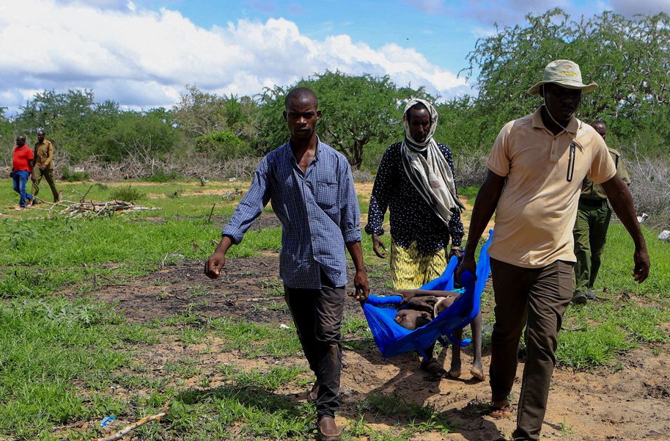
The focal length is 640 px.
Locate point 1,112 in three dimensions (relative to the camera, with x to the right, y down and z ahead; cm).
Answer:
(-2042, -660, 3911)

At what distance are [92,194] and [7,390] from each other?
1593 centimetres

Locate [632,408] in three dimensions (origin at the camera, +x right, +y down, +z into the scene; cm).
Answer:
(193, 122, 422)

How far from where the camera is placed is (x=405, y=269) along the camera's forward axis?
4777 millimetres

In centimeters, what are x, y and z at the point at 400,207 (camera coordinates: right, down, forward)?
(48, -10, 470)

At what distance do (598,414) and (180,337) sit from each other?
3234 millimetres

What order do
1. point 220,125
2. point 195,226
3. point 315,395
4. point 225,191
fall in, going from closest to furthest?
1. point 315,395
2. point 195,226
3. point 225,191
4. point 220,125

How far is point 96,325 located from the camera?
5.64 metres

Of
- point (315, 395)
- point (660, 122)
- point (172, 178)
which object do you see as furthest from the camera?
point (172, 178)

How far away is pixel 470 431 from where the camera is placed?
3.83m

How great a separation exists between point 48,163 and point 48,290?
29.2 ft

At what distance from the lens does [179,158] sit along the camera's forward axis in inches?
1139

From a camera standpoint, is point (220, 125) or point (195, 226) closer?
point (195, 226)

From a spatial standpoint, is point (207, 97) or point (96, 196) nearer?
point (96, 196)

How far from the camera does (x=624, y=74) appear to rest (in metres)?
18.2

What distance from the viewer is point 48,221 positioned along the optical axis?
1165 centimetres

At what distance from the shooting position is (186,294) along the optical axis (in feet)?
22.7

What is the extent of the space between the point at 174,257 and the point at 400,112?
20984mm

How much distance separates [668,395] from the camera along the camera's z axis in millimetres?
4439

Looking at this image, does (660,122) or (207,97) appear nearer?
(660,122)

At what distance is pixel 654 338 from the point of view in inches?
221

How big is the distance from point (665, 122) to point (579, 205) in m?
14.0

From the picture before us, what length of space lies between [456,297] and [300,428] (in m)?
1.30
